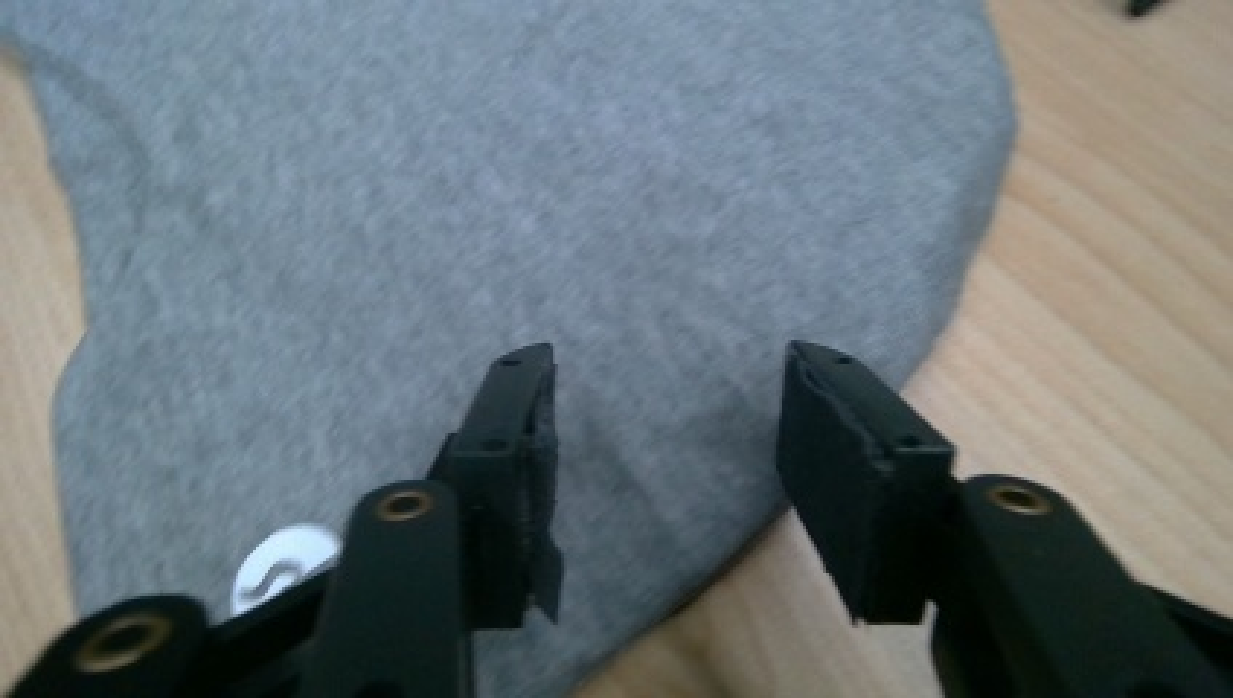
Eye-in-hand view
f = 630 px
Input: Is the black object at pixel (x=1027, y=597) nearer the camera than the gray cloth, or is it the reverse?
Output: the black object
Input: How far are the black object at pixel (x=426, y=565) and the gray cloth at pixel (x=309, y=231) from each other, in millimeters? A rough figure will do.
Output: 92 mm
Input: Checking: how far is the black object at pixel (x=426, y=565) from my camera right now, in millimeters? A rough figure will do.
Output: 66 mm
